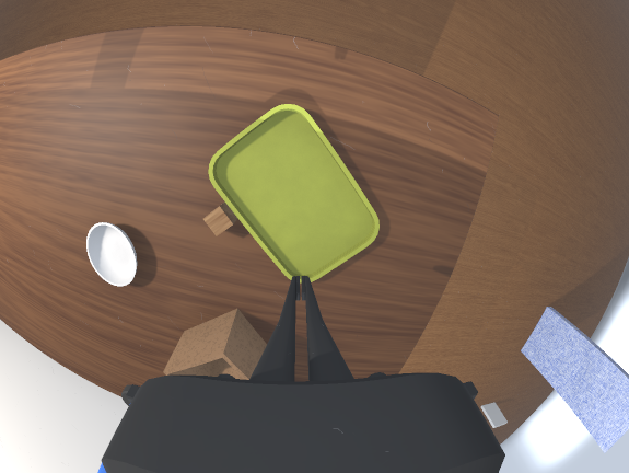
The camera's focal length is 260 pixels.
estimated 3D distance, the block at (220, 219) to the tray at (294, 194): 7.6 cm
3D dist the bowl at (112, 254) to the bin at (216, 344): 17.5 cm
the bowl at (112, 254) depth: 25.3 cm
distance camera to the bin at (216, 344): 23.8 cm
